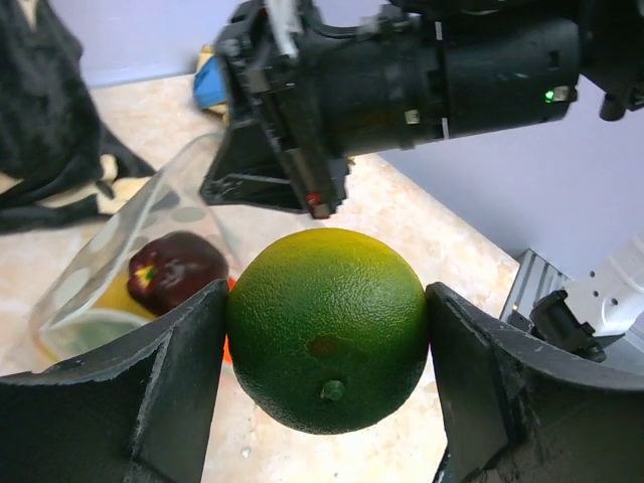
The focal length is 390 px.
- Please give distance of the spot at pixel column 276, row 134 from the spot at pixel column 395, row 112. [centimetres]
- roughly 5.4 centimetres
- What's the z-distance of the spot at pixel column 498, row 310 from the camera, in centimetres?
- Roughly 62.5 centimetres.
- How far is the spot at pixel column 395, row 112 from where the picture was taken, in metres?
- 0.170 metres.
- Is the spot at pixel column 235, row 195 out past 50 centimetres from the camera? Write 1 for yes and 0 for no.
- 0
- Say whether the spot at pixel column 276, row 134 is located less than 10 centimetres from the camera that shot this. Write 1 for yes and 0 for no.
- 0
